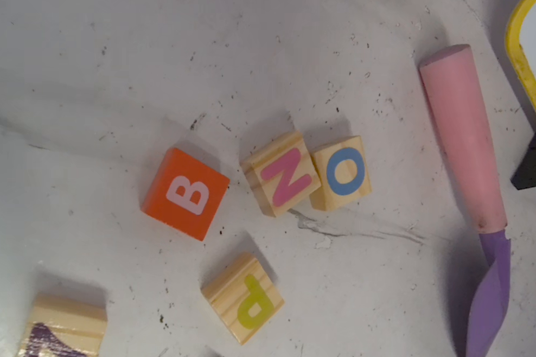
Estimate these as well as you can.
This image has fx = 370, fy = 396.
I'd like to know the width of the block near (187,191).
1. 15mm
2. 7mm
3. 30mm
3
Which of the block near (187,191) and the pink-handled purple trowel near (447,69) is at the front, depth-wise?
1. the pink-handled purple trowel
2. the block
2
